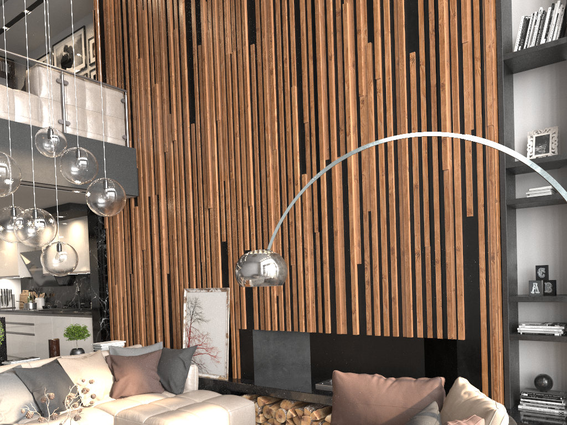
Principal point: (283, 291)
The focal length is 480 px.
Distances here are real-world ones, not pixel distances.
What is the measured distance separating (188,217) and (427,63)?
9.91 ft

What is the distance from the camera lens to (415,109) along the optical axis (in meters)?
3.94

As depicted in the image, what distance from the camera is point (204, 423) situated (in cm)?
420

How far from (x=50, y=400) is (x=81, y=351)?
3.67 ft

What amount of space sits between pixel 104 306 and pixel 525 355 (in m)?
5.19

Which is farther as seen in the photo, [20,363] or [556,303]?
[20,363]

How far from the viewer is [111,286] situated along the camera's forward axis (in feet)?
21.8

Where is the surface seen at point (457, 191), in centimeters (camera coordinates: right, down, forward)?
(135, -77, 375)

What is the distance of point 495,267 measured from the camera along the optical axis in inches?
143

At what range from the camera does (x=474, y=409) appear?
2.48 metres

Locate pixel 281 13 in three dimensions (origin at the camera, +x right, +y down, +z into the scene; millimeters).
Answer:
(-19, -2711, 4727)

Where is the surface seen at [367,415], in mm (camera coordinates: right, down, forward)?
(534, 794, 3087)

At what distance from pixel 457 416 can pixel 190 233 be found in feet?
12.7

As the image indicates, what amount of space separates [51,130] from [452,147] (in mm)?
2844

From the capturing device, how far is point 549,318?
3865 mm

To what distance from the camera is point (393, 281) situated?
13.5 ft

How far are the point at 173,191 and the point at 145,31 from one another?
2.03 metres

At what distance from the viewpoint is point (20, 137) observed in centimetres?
503

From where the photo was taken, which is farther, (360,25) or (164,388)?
(164,388)

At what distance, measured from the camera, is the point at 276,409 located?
4.81m

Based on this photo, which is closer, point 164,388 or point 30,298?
point 164,388

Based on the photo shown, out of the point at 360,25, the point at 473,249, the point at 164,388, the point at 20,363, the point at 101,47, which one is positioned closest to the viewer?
the point at 473,249

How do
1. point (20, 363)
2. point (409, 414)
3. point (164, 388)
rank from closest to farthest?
1. point (409, 414)
2. point (20, 363)
3. point (164, 388)
